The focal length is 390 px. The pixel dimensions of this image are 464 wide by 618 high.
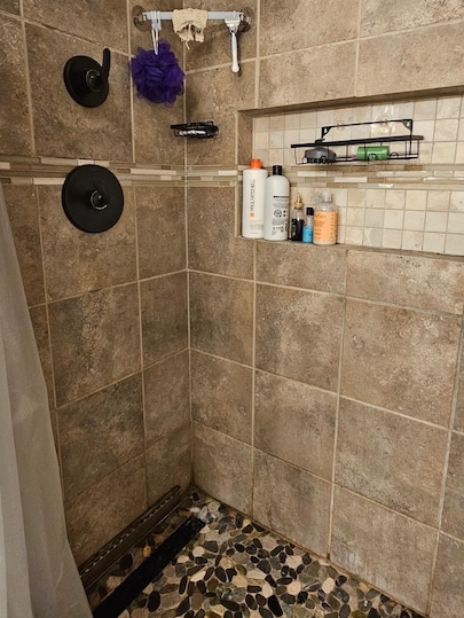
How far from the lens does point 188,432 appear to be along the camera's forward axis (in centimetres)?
152

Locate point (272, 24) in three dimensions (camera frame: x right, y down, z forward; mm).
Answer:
(111, -784, 980)

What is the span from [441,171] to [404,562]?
106 centimetres

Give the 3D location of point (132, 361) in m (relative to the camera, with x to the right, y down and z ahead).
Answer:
(-0.30, 0.15, 1.23)

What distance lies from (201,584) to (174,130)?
54.1 inches

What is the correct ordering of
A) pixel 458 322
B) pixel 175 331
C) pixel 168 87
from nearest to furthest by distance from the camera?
pixel 458 322, pixel 168 87, pixel 175 331

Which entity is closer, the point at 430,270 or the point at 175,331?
the point at 430,270

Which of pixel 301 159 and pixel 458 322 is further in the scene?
pixel 301 159

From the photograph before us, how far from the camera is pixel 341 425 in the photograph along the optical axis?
1.15 m

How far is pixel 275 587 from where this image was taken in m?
1.25

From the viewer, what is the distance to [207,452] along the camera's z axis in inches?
59.4

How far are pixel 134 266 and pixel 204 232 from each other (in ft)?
0.86

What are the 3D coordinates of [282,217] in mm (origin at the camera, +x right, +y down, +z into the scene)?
(152, -281, 1127)

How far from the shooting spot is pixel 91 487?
3.98ft

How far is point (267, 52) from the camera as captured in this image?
1.01 meters

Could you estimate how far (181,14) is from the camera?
36.9 inches

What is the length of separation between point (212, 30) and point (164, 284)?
0.79 meters

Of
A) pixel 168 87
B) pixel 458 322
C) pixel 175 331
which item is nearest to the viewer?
pixel 458 322

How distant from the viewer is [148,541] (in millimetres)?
1396

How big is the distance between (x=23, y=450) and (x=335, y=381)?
77 cm

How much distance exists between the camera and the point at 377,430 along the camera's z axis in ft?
3.56

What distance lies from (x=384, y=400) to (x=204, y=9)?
4.06 ft

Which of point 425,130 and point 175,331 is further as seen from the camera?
point 175,331
